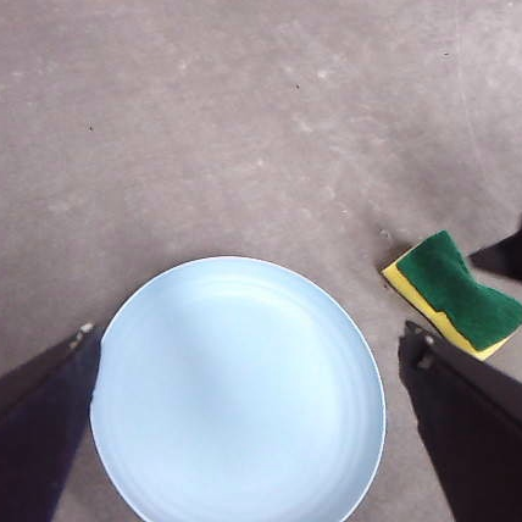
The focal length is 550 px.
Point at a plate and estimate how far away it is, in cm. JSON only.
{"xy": [235, 394], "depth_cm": 39.5}
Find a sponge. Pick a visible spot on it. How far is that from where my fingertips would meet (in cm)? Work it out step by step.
Where the fingertips would meet: at (250, 341), depth ≈ 13.3 cm
Sponge: at (457, 293), depth ≈ 45.8 cm
Forward = object depth - fingertip depth = 45.8 - 13.3 = 32.5 cm
Right of the fingertips ≈ 17.1 cm
Down from the fingertips ≈ 2.5 cm
Distance = √(forward² + right² + down²) = √(32.5² + 17.1² + 2.5²) = 36.8 cm
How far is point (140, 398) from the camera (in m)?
0.376
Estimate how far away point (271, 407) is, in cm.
39.5
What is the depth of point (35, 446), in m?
0.097
